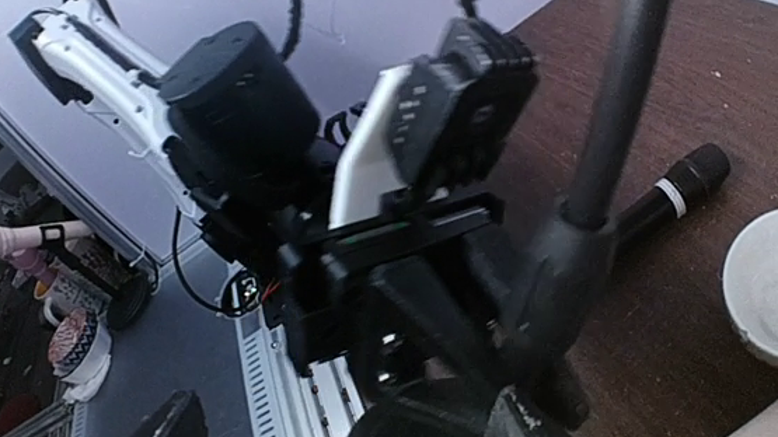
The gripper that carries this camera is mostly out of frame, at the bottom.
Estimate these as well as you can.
Depth to the black microphone at (695, 178), please. Give it in inches. -> 12.9 inches.
If I wanted my jaws lined up with the black microphone at (695, 178), how far would I slide sideways? Give it in inches. -> Right 12.0 inches.
